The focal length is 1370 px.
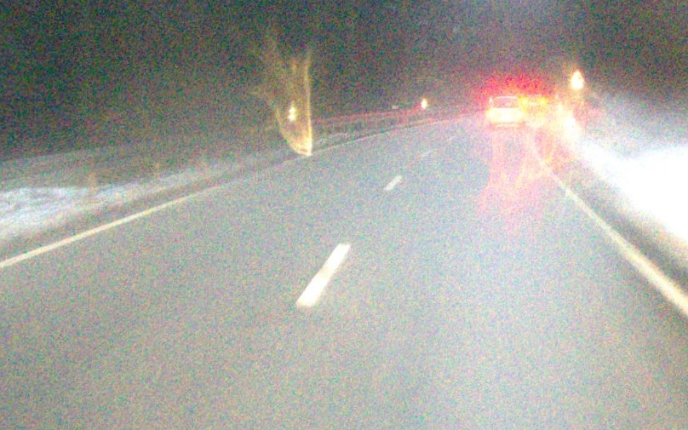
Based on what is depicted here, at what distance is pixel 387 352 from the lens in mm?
8528

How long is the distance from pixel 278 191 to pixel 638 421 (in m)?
15.6

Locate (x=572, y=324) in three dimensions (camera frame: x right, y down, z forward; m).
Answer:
(1.60, 0.74, 9.66)

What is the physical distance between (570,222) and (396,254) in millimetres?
3954

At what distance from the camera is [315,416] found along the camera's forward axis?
268 inches

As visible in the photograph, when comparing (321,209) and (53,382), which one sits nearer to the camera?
(53,382)

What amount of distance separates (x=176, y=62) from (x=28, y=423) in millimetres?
37347

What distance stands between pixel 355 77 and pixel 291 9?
4548 mm

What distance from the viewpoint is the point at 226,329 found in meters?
9.14

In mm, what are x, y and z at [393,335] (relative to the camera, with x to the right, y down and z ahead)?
(325, 730, 8921)

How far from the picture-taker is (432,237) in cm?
1544

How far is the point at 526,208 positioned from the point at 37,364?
470 inches

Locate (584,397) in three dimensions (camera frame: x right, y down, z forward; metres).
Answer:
(1.24, 0.89, 7.10)

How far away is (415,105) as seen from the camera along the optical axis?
7788 centimetres

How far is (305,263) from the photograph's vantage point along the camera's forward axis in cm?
1277

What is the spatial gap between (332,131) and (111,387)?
31306mm

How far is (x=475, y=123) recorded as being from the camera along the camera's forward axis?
60.5 m

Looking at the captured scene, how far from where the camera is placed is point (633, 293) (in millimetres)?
10645

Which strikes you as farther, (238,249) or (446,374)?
(238,249)

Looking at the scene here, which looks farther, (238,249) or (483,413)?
(238,249)

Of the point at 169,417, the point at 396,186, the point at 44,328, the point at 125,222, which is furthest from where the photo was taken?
the point at 396,186

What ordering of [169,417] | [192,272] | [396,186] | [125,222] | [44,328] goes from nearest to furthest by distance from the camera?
[169,417]
[44,328]
[192,272]
[125,222]
[396,186]

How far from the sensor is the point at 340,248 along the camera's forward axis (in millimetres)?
13844
